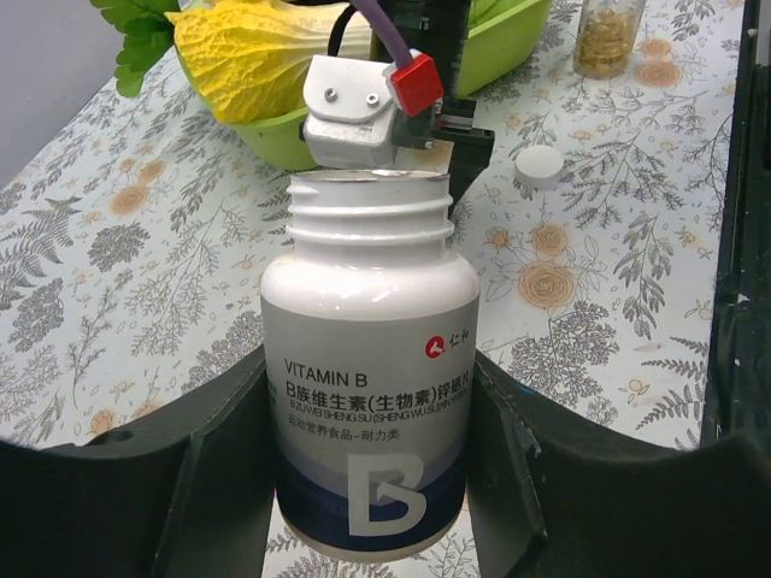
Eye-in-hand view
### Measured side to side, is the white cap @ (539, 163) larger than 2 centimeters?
Yep

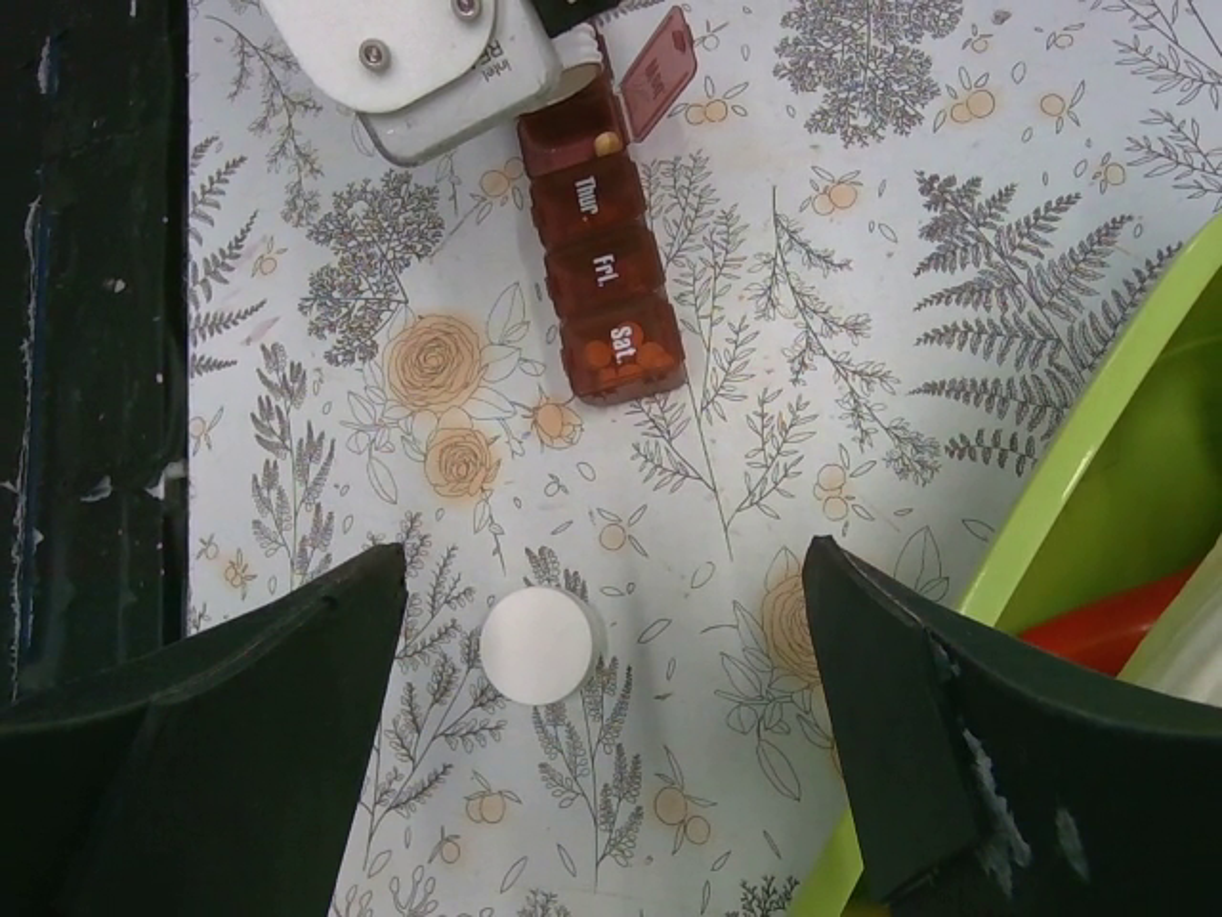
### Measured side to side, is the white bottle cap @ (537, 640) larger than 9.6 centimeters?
Nope

